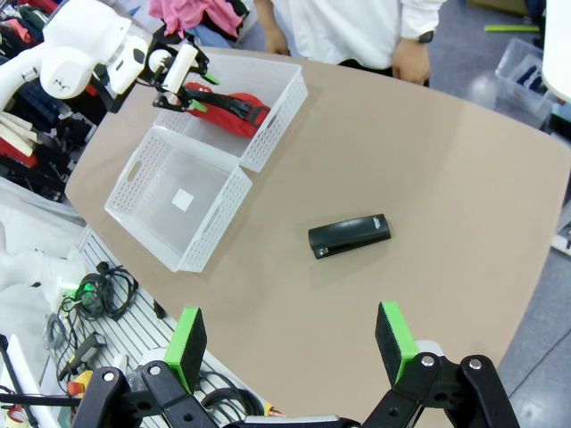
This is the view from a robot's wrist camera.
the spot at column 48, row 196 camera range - 2313 mm
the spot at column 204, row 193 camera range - 632 mm
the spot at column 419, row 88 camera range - 521 mm
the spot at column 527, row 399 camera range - 900 mm
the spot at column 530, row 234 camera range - 379 mm
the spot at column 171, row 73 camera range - 429 mm
